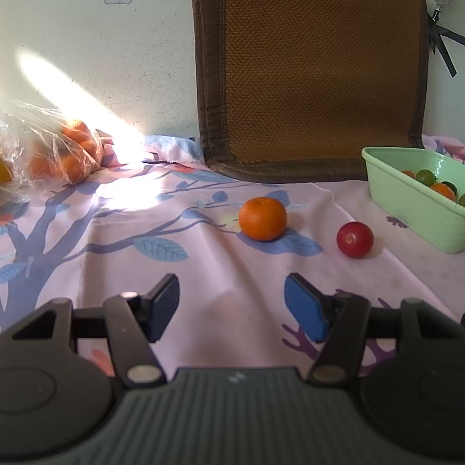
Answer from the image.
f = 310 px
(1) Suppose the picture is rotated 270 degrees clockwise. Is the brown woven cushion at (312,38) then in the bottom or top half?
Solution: top
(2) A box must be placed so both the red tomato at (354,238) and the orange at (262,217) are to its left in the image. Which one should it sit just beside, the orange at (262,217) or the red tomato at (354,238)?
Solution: the red tomato
